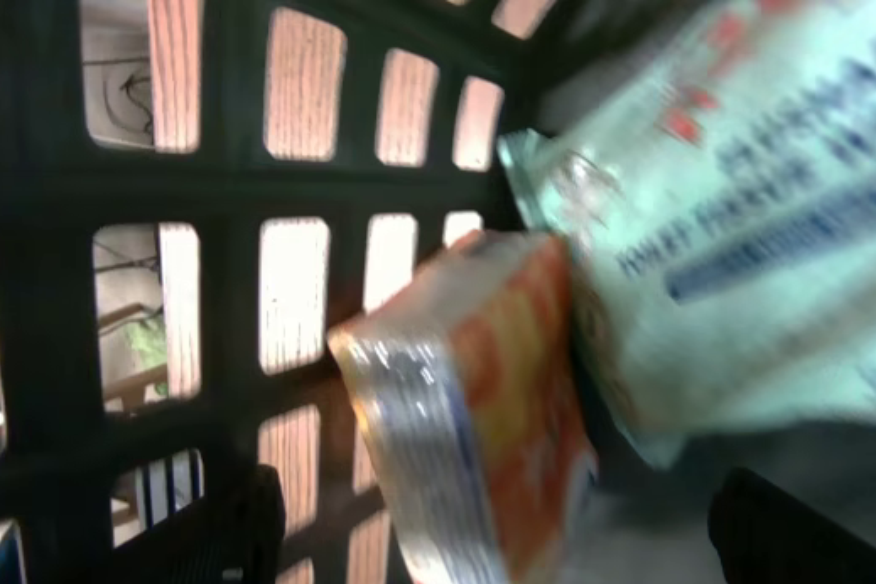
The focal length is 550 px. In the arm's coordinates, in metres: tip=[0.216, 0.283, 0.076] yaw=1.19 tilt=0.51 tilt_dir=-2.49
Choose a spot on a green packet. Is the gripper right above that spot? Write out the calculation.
Green packet: pixel (785, 194)
Where the gripper would land: (489, 498)
Error right in the image ≈ 0.040 m
Error up in the image ≈ 0.053 m
Image right, in the arm's axes = (cos(yaw), sin(yaw)) = (cos(1.19), sin(1.19)) = (0.372, 0.928)
Image up, in the arm's axes = (-sin(yaw), cos(yaw)) = (-0.928, 0.372)
Move = error right × image right + error up × image up = 0.040 × (0.372, 0.928) + 0.053 × (-0.928, 0.372) = (-0.034, 0.057) m
New position = tip + move = (0.216, 0.283) + (-0.034, 0.057) = (0.182, 0.340) m
Length of the move = √((-0.034)² + 0.057²) = 0.066 m
Lined up (within 0.02 m)? 0.066 ≥ 0.02, so no
